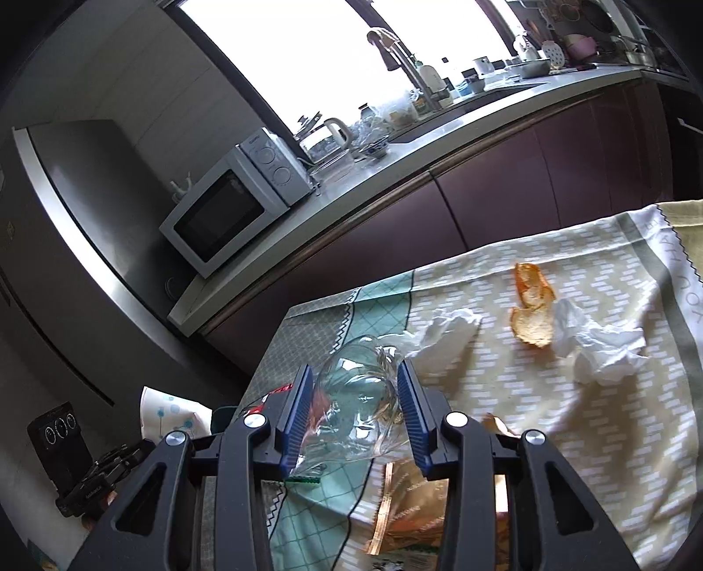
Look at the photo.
1. Locate the tablecloth and estimate the distance from the camera (cm). Write none for anything that's not in the picture.
[549, 421], 13.6 cm
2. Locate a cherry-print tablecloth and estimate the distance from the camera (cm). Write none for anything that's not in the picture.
none
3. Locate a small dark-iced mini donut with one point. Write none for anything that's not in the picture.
none
4. How far is the surface at [302, 295] from where the picture was taken (cm)? Number only.
64.5
